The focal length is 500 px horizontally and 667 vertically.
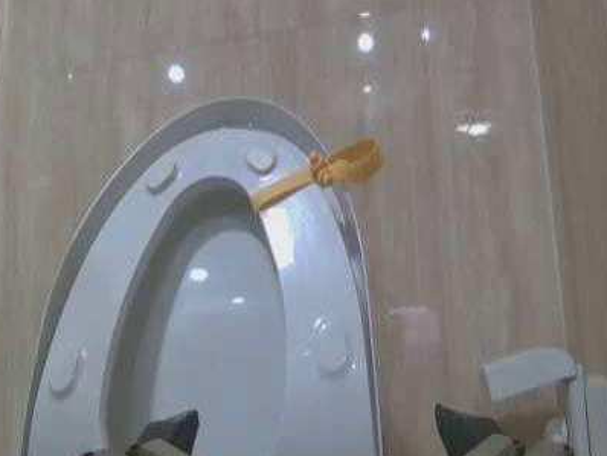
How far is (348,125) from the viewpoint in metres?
0.865

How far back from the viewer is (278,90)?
0.901m

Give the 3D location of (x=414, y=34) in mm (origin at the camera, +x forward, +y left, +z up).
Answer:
(874, -191, 251)

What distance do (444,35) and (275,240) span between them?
49.6 centimetres

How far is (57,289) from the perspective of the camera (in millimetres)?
584

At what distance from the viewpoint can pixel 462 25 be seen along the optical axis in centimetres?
85.9

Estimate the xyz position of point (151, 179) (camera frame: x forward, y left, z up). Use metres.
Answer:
(0.612, 0.188, 0.045)

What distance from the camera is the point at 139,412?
0.554 meters

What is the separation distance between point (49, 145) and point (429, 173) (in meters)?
0.721

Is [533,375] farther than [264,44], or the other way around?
[264,44]

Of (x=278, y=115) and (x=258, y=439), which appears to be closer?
(x=258, y=439)

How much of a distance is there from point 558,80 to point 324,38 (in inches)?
15.38

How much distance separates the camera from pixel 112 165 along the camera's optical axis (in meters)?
0.928

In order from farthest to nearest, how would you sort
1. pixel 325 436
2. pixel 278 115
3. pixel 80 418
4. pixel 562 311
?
pixel 562 311, pixel 278 115, pixel 80 418, pixel 325 436

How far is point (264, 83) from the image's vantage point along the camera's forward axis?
2.980 ft

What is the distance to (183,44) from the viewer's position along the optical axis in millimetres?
953

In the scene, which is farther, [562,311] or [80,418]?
[562,311]

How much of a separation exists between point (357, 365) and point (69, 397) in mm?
309

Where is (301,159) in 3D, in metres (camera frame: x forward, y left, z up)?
(0.578, 0.003, 0.059)

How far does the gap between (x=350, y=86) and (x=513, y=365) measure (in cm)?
44.9

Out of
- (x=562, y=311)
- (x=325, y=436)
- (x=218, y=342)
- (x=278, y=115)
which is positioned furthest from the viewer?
(x=562, y=311)

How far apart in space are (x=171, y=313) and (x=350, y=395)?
25.5cm

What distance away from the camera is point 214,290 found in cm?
58.7
